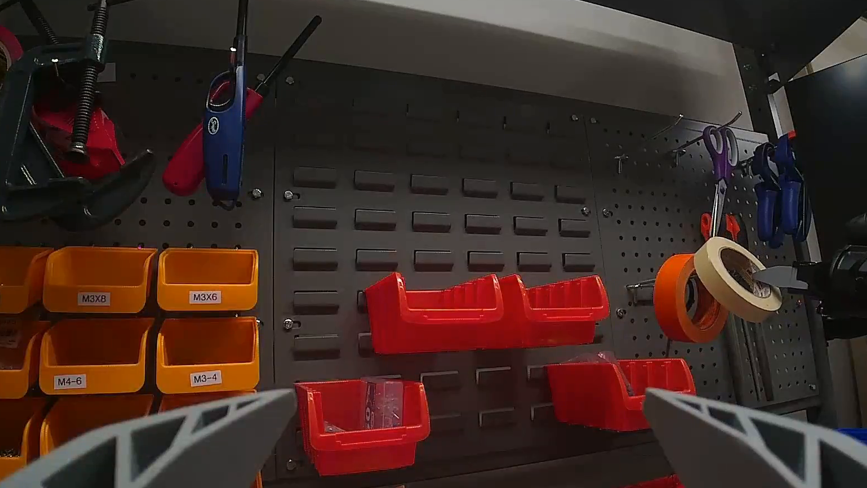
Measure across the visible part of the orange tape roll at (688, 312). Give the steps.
Physical span ≈ 11.5 cm
Edges: (661, 267), (708, 342)
Apparent span = √((708 − 661)² + (342 − 267)²) = 89 px
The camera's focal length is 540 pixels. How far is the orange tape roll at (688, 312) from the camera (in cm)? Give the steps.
Depth = focal length × physical span / apparent span = 540 × 11.5 / 89 = 69.8 cm
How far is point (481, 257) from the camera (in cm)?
71.2
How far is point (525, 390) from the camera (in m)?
0.693
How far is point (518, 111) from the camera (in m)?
0.789
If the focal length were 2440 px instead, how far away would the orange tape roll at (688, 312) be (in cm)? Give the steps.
Depth = focal length × physical span / apparent span = 2440 × 11.5 / 89 = 315.3 cm
